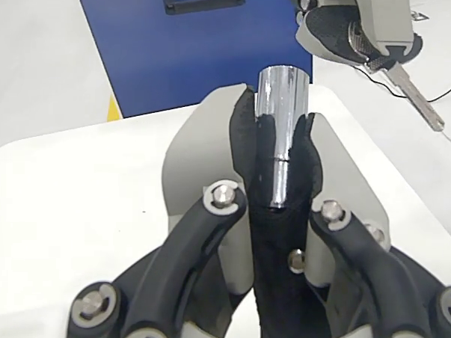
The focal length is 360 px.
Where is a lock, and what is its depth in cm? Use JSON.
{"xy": [283, 102], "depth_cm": 12.0}
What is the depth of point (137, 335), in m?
0.06
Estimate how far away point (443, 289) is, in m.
0.08
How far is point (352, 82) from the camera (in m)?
1.89
